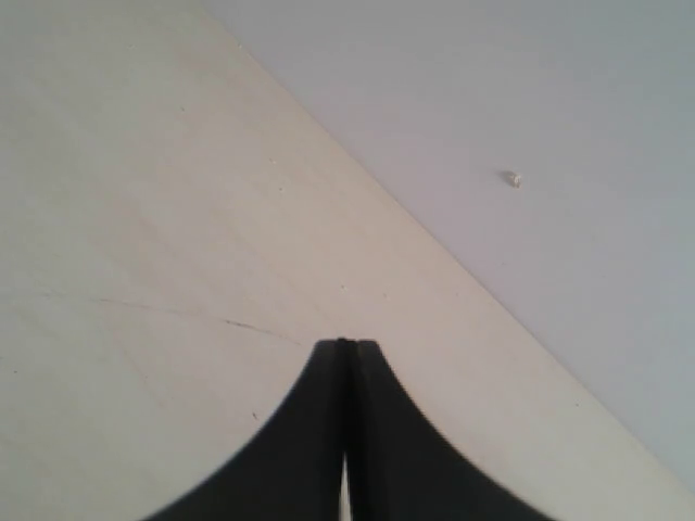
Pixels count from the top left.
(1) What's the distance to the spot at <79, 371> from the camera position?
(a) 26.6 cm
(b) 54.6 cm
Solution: (a)
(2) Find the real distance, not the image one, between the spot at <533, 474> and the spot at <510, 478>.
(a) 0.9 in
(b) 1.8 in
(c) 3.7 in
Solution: (b)
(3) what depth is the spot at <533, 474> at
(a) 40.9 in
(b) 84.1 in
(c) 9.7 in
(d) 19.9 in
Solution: (d)
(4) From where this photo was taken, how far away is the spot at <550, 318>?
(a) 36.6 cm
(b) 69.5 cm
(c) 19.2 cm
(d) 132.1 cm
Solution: (b)
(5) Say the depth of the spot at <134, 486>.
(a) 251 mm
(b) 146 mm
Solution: (a)
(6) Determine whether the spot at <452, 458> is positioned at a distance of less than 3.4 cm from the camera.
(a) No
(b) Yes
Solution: (a)
